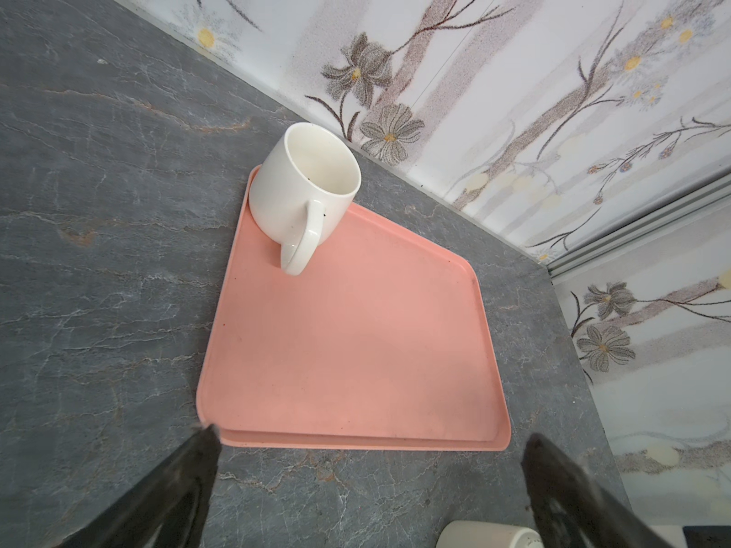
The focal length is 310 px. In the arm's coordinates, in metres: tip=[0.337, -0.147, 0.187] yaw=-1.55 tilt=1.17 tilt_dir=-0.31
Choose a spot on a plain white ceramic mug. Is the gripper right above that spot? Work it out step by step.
Plain white ceramic mug: pixel (294, 208)
Spot straight below the gripper: (214, 473)
Error right in the image ~ 0.004 m
Error up in the image ~ 0.187 m
Image right, in the arm's axes = (cos(yaw), sin(yaw)) = (cos(-1.55), sin(-1.55)) = (0.021, -1.000)
Image up, in the arm's axes = (-sin(yaw), cos(yaw)) = (1.000, 0.021)
Move = error right * image right + error up * image up = 0.004 * (0.021, -1.000) + 0.187 * (1.000, 0.021) = (0.187, 0.000) m
Goal = tip + move = (0.337, -0.147) + (0.187, 0.000) = (0.524, -0.147) m
Distance to move = sqrt(0.187**2 + 0.000**2) = 0.187 m
Lined up (within 0.02 m)? 0.187 >= 0.02, so no
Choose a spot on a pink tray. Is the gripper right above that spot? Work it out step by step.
Pink tray: pixel (349, 358)
Spot straight below the gripper: (214, 473)
Error right in the image ~ 0.105 m
Error up in the image ~ 0.094 m
Image right, in the arm's axes = (cos(yaw), sin(yaw)) = (cos(-1.55), sin(-1.55)) = (0.021, -1.000)
Image up, in the arm's axes = (-sin(yaw), cos(yaw)) = (1.000, 0.021)
Move = error right * image right + error up * image up = 0.105 * (0.021, -1.000) + 0.094 * (1.000, 0.021) = (0.096, -0.103) m
Goal = tip + move = (0.337, -0.147) + (0.096, -0.103) = (0.433, -0.250) m
Distance to move = sqrt(0.096**2 + (-0.103)**2) = 0.141 m
Lined up (within 0.02 m)? 0.141 >= 0.02, so no
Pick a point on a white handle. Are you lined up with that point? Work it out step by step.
White handle: pixel (294, 254)
Spot straight below the gripper: (214, 473)
Error right in the image ~ 0.014 m
Error up in the image ~ 0.151 m
Image right, in the arm's axes = (cos(yaw), sin(yaw)) = (cos(-1.55), sin(-1.55)) = (0.021, -1.000)
Image up, in the arm's axes = (-sin(yaw), cos(yaw)) = (1.000, 0.021)
Move = error right * image right + error up * image up = 0.014 * (0.021, -1.000) + 0.151 * (1.000, 0.021) = (0.151, -0.011) m
Goal = tip + move = (0.337, -0.147) + (0.151, -0.011) = (0.488, -0.158) m
Distance to move = sqrt(0.151**2 + (-0.011)**2) = 0.151 m
Lined up (within 0.02 m)? 0.151 >= 0.02, so no
